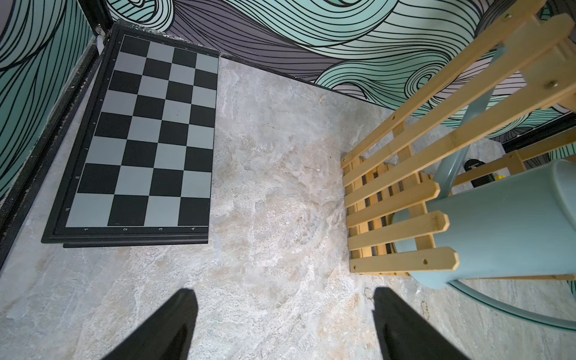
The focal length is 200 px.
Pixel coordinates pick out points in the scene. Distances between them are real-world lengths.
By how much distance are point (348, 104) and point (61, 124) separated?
548 millimetres

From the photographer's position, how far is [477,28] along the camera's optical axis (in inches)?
16.31

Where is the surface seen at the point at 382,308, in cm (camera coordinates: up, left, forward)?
(-5.1, -4.3, 8.8)

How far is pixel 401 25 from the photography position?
0.41 meters

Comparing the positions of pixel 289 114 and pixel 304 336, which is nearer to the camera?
pixel 304 336

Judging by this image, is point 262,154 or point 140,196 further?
point 262,154

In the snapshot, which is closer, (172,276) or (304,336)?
(172,276)

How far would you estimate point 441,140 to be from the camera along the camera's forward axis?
0.746 feet

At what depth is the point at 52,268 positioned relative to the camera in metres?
0.23

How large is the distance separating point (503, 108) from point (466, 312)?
399 mm

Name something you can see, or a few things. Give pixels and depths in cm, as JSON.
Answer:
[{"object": "chessboard", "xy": [139, 133], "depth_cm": 27.2}]

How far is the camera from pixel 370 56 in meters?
0.46

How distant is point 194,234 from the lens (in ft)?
0.82

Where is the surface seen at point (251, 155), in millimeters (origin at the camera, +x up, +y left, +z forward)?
(46, 58, 358)

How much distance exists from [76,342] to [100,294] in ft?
0.14

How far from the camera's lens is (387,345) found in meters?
0.08

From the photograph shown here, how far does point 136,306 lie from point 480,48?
458 mm

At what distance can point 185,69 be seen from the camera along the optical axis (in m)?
0.33
